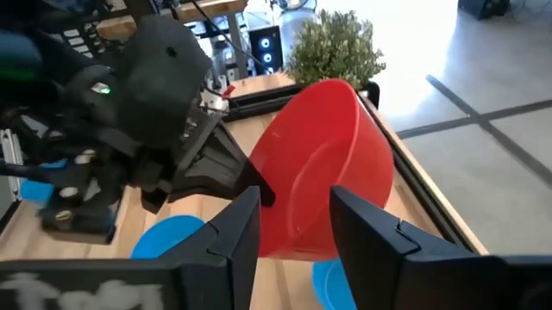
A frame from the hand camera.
Vertical misalignment, gripper frame, to the blue bowl located at (330,283): how much and which way? Give it in mm. -> down by 231
to reach the blue bowl located at (330,283) do the jaws go right? (yes/no) -> yes
Is the fingertip distance to the small green potted plant shorter than 1000 mm? (yes/no) -> yes
How much further along its pointing direction must the tool tip go to reach the level of the blue bowl located at (330,283)? Give it in mm. Number only. -> 187
